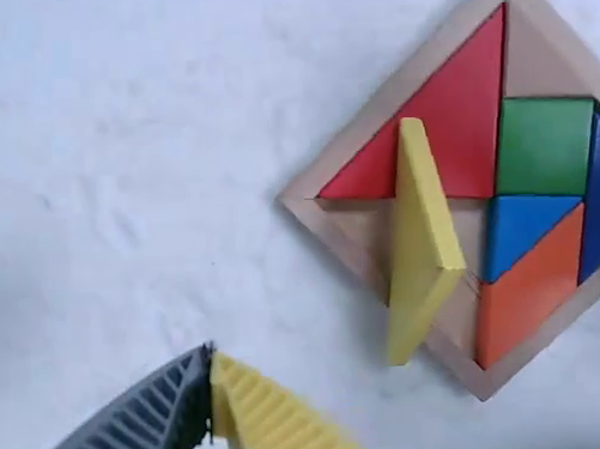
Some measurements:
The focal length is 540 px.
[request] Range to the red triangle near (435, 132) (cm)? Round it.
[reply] 21 centimetres.
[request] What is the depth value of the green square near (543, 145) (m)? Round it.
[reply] 0.20 metres.
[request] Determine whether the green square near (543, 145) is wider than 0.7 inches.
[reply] Yes.
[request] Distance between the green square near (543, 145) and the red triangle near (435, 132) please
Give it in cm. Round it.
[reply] 4 centimetres.
